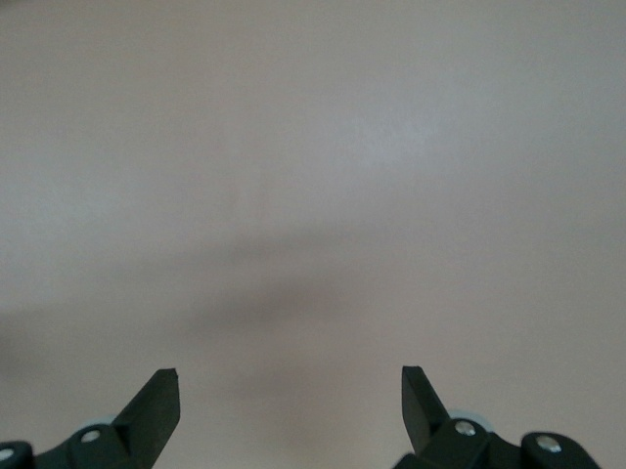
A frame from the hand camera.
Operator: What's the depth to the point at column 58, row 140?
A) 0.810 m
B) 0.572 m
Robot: B
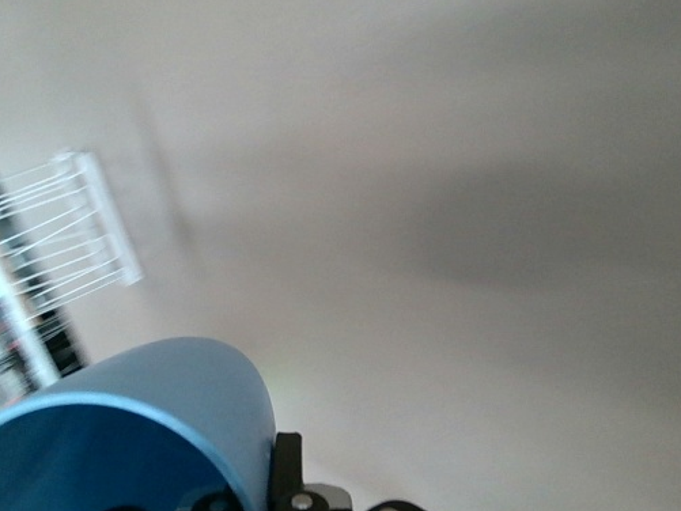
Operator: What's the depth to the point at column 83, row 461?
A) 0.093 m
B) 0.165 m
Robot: B
